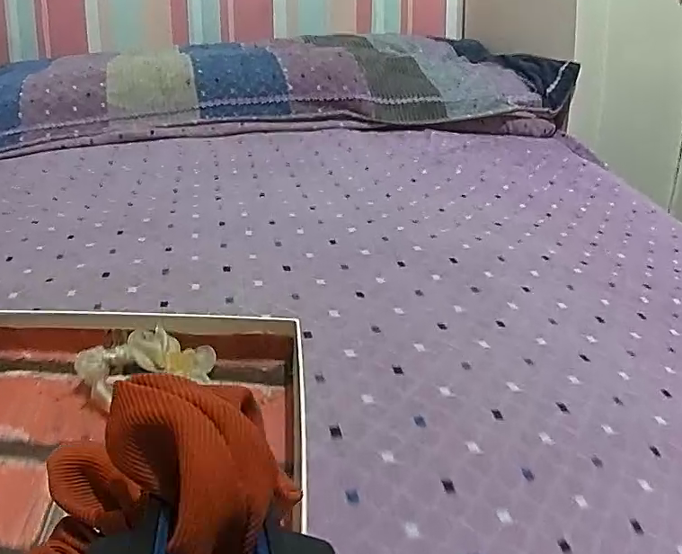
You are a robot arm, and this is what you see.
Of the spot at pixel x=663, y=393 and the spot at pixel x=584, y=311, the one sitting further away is the spot at pixel x=584, y=311.
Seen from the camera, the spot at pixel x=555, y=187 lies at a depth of 84.5cm.
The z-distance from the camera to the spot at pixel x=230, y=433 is 9.5cm.
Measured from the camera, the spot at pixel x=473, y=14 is 154.8cm away.
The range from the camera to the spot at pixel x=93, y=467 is 9.1cm.
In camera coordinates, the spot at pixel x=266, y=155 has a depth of 85.8cm.
